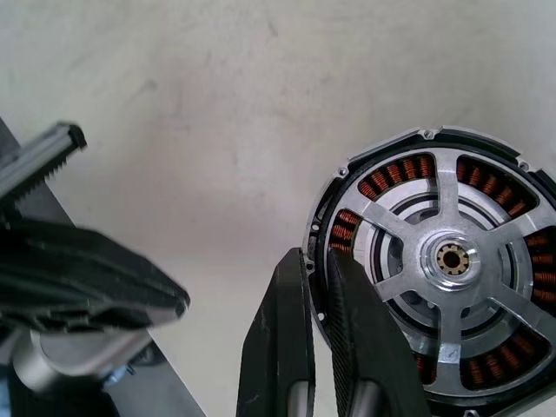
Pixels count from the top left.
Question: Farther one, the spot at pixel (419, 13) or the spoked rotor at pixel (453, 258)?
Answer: The spot at pixel (419, 13)

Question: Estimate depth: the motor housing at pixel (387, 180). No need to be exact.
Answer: 10 centimeters

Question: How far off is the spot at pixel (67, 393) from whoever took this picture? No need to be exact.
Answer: 30 centimeters

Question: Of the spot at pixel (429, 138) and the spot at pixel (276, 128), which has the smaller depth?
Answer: The spot at pixel (429, 138)

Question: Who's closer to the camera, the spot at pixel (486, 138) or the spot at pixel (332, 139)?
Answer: The spot at pixel (486, 138)

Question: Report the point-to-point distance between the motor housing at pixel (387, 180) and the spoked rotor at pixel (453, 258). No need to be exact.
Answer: 3 centimeters

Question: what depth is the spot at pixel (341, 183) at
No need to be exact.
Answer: 10 centimeters

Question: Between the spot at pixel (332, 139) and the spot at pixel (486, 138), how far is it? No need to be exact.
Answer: 8 centimeters

